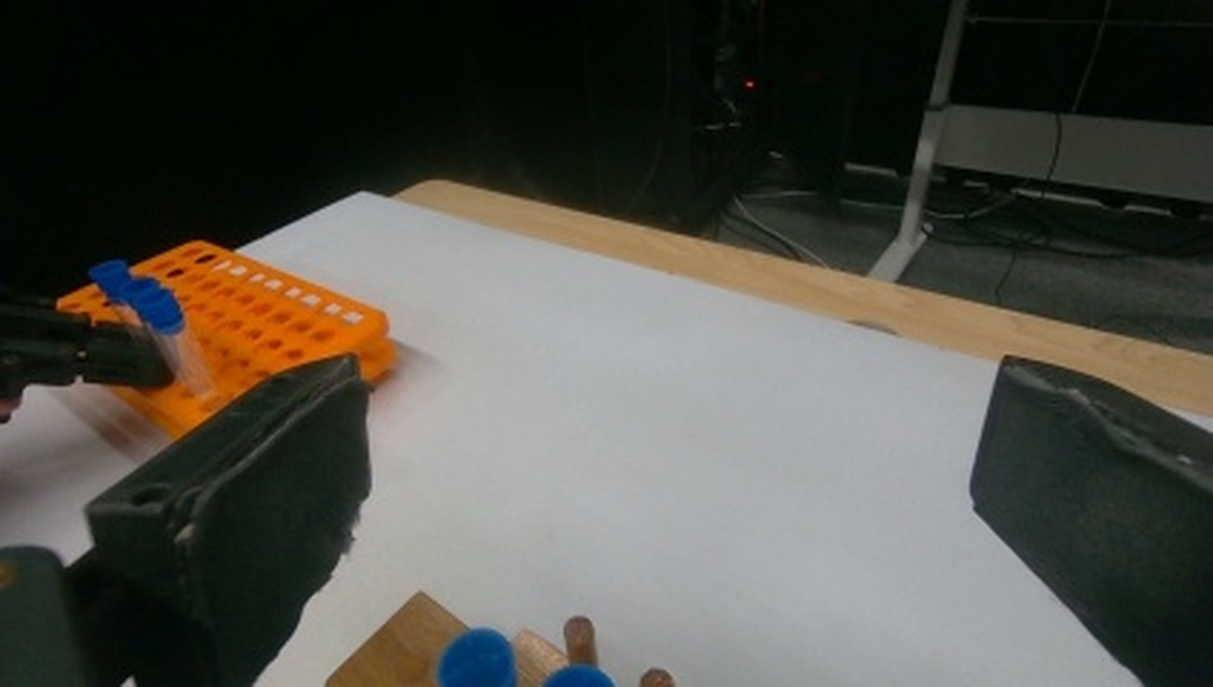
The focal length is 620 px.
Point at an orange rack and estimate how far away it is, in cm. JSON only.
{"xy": [270, 322], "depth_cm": 40.1}
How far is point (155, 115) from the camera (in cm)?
102.7
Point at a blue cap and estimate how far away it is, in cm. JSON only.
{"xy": [479, 656], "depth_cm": 13.3}
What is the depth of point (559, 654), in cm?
24.6
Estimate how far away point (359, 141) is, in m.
1.413
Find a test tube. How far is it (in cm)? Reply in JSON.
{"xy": [158, 307], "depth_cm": 28.8}
